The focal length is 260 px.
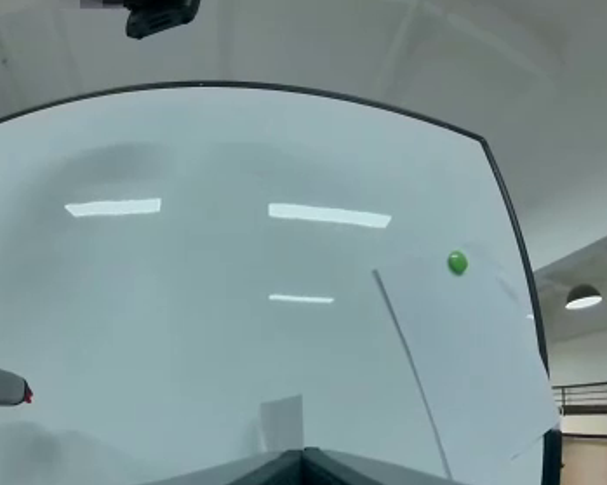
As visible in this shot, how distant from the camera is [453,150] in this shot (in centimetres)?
46.1

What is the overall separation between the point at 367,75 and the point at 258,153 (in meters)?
1.771

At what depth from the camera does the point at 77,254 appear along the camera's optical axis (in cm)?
26.2

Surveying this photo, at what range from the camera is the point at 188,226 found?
11.74 inches

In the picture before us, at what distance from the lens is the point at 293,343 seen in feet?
0.813

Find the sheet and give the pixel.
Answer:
(282, 421)

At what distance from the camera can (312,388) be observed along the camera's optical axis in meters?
0.227

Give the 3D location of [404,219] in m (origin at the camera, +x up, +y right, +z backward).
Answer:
(0.034, 0.135, -0.351)

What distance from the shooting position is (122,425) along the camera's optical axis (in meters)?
0.181

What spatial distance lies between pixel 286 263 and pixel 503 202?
1.355 ft

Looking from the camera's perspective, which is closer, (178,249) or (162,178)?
(178,249)

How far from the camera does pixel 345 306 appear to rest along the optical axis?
0.904 ft

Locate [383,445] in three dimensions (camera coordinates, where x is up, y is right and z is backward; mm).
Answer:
(-200, 84, -205)

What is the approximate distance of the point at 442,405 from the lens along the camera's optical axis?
0.763ft

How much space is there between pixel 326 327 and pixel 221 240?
0.151m

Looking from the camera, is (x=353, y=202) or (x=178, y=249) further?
(x=353, y=202)

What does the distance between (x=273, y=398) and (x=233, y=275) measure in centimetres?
13.5
